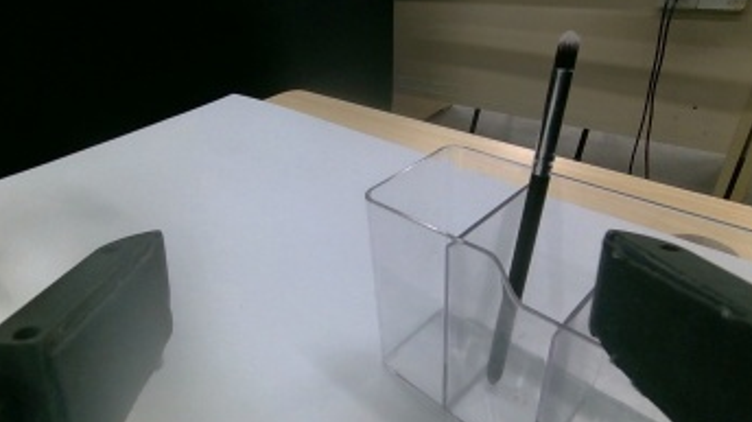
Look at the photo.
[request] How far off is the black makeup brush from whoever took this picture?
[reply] 18.4 cm
